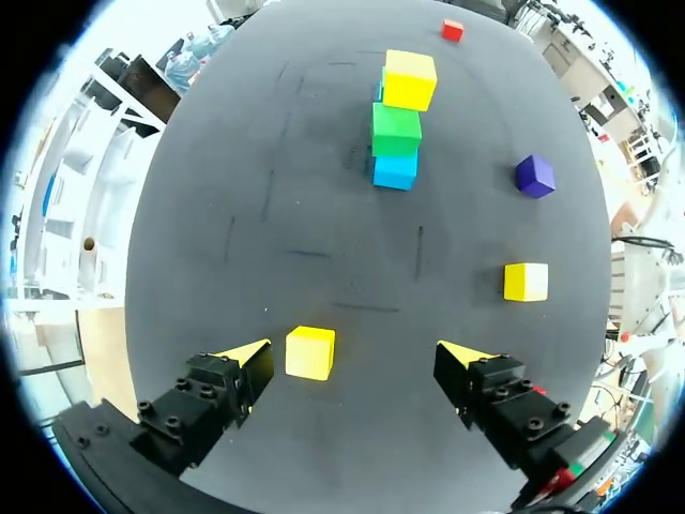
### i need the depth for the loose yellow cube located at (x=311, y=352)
approximately 141 mm

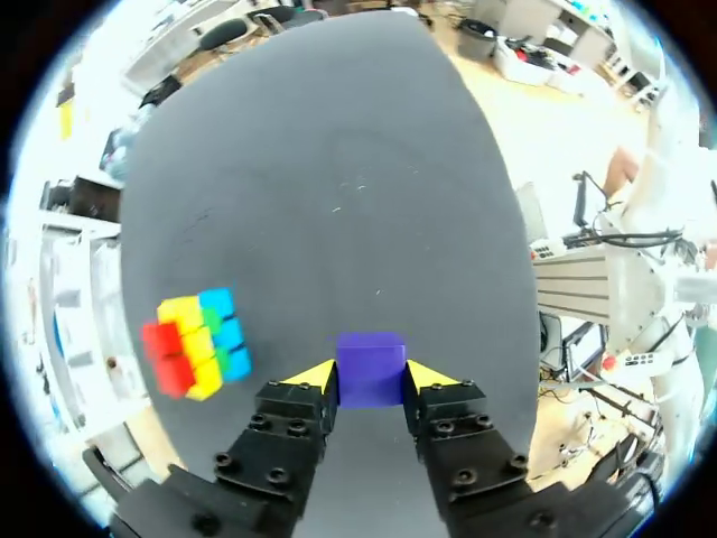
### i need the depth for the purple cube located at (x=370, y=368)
approximately 101 mm

